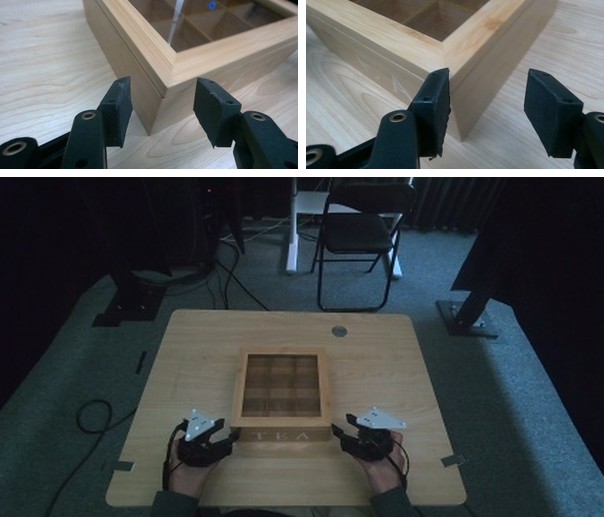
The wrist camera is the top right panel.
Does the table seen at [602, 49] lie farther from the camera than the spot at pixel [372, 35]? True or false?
true
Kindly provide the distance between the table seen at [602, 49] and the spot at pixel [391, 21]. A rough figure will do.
Around 24 cm.
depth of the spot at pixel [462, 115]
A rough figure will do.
Somewhere near 15 cm.
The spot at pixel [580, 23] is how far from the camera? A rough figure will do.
Roughly 25 cm.
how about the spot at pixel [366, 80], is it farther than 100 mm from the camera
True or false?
true
